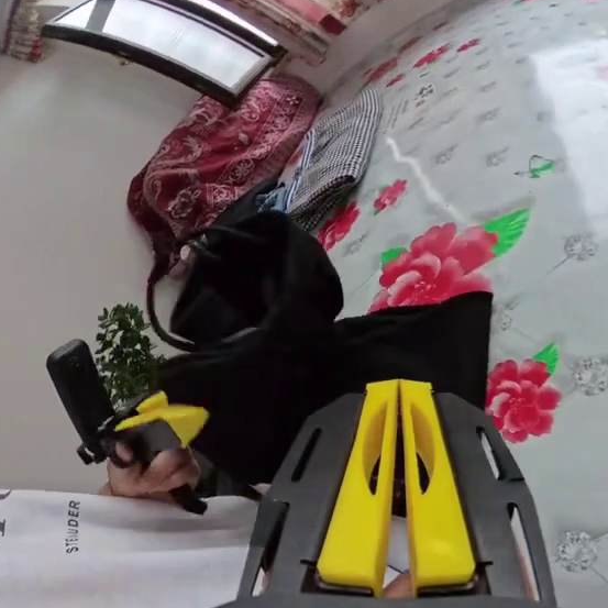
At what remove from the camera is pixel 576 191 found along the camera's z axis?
0.247m

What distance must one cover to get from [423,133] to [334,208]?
26.7 cm

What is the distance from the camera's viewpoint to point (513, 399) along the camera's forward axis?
0.698ft

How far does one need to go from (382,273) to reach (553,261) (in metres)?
0.257

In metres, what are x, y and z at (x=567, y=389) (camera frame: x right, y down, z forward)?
(0.208, 0.056, 0.177)

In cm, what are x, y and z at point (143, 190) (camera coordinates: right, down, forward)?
(-81.1, -59.3, 146.4)

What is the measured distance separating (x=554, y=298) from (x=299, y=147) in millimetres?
1463

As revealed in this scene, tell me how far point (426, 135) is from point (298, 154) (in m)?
0.921

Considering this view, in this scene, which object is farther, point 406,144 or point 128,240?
point 128,240

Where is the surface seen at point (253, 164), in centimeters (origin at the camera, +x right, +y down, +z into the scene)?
(-25.8, -66.5, 144.9)

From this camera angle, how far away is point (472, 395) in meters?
0.245

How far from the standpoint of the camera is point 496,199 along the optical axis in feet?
1.115

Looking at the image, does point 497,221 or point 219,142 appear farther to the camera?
point 219,142

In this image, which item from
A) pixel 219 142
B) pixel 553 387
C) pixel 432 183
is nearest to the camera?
pixel 553 387

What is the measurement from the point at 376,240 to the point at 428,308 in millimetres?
226

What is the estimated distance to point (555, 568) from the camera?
0.109 meters

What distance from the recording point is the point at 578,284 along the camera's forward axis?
207mm

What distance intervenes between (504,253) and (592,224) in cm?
10.2

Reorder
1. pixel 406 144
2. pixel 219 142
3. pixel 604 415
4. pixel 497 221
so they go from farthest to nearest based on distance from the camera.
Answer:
pixel 219 142, pixel 406 144, pixel 497 221, pixel 604 415

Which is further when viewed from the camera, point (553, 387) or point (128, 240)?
point (128, 240)

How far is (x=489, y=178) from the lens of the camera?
36.7 cm

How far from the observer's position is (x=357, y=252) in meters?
0.560

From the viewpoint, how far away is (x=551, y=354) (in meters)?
0.203
